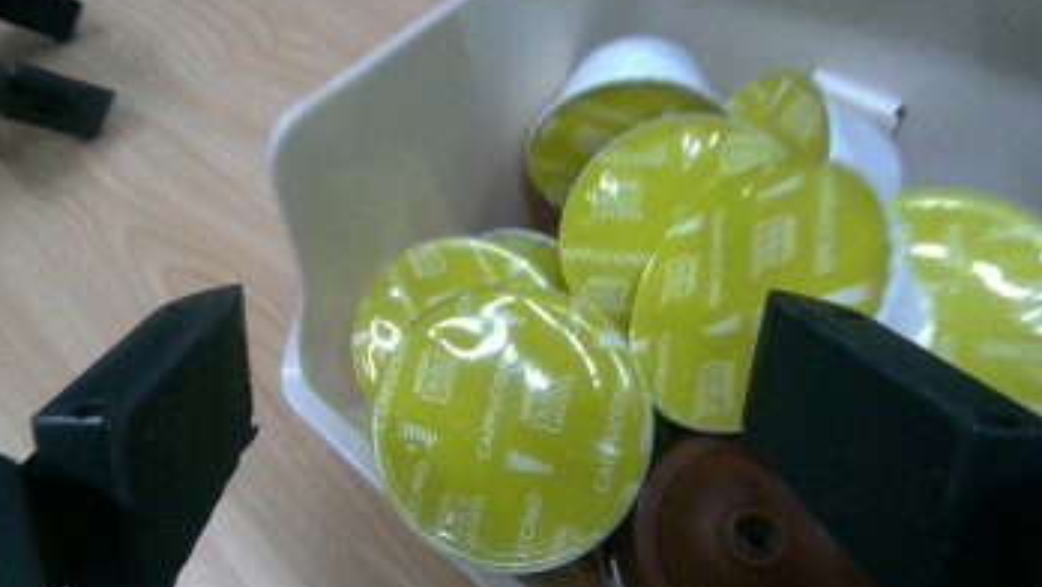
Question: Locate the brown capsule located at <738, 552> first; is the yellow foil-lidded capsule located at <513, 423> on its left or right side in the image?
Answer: left

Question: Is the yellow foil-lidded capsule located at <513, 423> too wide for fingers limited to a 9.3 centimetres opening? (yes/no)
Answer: no

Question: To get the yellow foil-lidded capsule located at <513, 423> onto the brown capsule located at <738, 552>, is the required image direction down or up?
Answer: down

